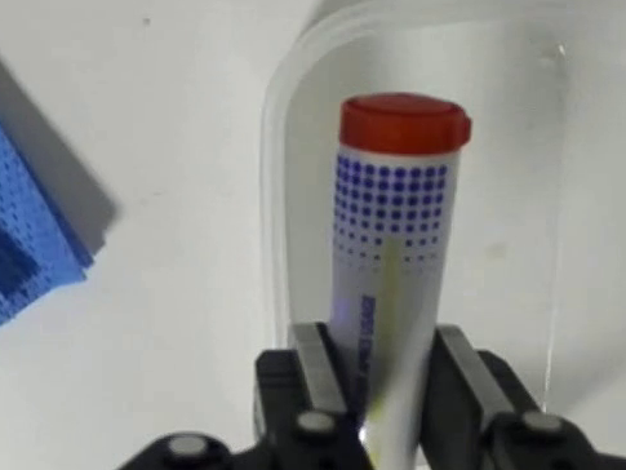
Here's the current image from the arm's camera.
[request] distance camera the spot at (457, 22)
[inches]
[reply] 10.6in
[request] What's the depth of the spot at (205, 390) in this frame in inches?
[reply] 11.4in
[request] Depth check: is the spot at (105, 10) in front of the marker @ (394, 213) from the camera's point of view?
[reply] no
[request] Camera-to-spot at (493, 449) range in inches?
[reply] 5.2in
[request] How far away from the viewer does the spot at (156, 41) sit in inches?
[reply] 9.9in
